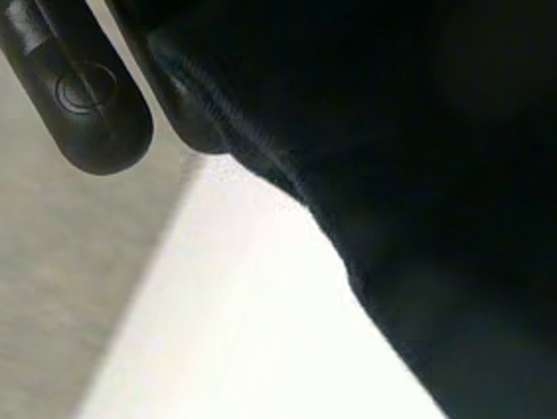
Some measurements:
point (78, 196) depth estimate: 0.584 m
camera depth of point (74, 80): 0.118 m
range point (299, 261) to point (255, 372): 0.057 m
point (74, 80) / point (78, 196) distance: 0.481 m
